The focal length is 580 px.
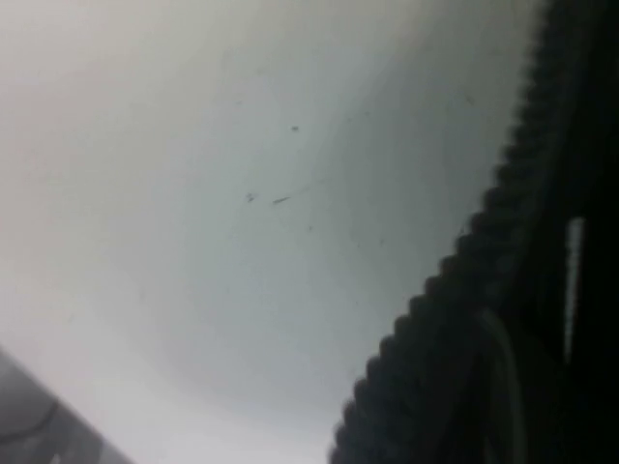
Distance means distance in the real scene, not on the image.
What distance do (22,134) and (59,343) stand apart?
8.7 cm

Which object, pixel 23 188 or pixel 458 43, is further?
pixel 23 188

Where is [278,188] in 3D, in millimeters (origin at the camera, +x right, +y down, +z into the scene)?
(-9, -19, 219)

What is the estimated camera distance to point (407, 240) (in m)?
0.22

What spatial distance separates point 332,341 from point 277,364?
0.03 metres

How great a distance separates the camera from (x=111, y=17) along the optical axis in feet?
0.70

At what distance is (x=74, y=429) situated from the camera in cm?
25.6

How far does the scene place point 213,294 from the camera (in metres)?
0.23

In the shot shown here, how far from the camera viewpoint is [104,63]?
217 mm

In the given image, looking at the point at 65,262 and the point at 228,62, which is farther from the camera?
the point at 65,262

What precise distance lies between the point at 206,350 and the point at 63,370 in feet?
0.21

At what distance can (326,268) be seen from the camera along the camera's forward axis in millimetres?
224

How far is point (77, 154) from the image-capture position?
0.23m

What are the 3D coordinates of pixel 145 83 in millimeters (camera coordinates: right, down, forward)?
(-58, -57, 217)

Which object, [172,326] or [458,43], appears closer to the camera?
[458,43]

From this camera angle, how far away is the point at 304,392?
0.24 m

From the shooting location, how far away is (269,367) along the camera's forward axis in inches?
9.33

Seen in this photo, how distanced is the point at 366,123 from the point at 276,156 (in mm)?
35

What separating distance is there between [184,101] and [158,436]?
0.14m

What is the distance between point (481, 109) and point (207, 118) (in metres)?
0.10

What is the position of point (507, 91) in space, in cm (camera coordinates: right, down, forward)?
(7.0, -5.0, 19.9)
